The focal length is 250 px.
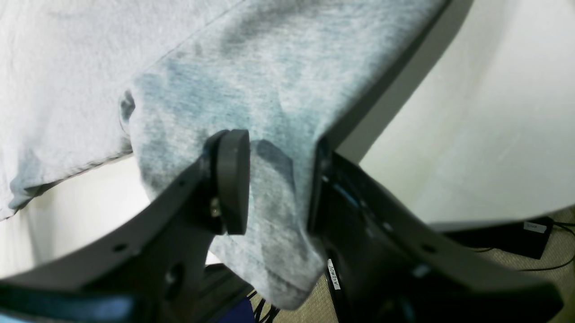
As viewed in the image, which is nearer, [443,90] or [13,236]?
[443,90]

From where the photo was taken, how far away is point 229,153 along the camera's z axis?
0.09 metres

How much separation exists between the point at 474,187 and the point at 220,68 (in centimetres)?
12.7

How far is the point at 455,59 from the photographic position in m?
0.09

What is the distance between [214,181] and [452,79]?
3.83 inches

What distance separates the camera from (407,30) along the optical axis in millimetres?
94

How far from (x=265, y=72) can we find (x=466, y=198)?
10.1 cm

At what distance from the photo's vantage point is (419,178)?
3.92 inches

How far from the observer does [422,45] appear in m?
0.10

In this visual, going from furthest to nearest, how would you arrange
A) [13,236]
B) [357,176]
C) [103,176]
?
[13,236] > [103,176] > [357,176]

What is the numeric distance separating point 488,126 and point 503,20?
0.121 ft

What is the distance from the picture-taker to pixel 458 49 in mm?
92

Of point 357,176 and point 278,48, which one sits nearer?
point 357,176

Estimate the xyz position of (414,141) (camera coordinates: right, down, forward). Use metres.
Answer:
(0.053, -0.008, 0.100)

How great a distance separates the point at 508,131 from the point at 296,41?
9.0 centimetres

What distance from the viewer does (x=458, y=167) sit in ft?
0.31

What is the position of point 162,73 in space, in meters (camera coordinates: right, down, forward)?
(-0.073, -0.052, 0.146)

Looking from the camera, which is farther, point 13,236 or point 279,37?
point 13,236

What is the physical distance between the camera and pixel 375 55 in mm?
97

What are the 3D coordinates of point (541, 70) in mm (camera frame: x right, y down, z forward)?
(86, -30, 81)

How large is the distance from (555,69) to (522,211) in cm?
4.9

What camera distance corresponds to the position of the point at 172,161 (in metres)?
0.14

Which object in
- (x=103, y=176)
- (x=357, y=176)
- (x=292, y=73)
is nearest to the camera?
(x=357, y=176)
